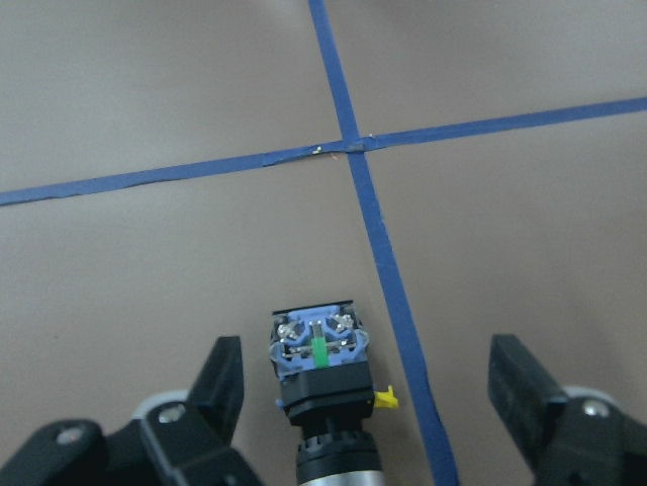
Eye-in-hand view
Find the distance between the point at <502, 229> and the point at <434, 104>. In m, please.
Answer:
About 0.088 m, straight-line.
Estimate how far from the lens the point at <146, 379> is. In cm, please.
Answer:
That's 19.7 cm.
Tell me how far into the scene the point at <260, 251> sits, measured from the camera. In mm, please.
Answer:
It's 227 mm away.
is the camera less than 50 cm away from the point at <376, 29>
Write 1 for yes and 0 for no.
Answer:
1
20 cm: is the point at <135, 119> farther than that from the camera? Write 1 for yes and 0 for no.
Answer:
1
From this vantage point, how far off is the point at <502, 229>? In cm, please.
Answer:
The depth is 23.3 cm.
